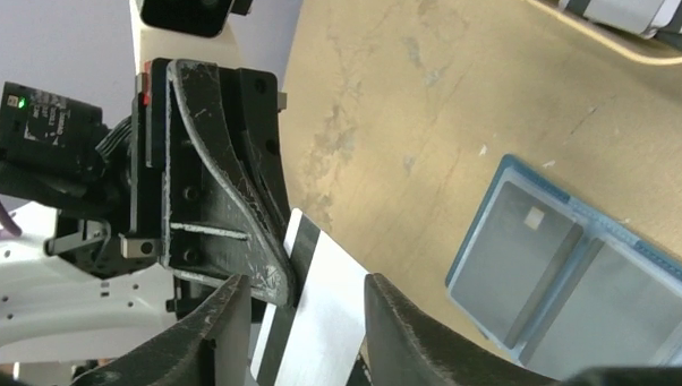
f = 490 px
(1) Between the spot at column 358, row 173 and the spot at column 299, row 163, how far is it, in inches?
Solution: 6.0 in
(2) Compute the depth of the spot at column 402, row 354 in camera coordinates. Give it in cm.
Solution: It's 9.0 cm away.
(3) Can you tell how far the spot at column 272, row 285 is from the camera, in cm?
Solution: I'd say 19.0 cm.
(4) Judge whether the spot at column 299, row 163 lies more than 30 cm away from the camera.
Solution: Yes
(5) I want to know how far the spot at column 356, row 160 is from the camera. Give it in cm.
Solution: It's 49.1 cm away.
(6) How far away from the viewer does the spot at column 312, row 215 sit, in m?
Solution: Close to 0.575 m.
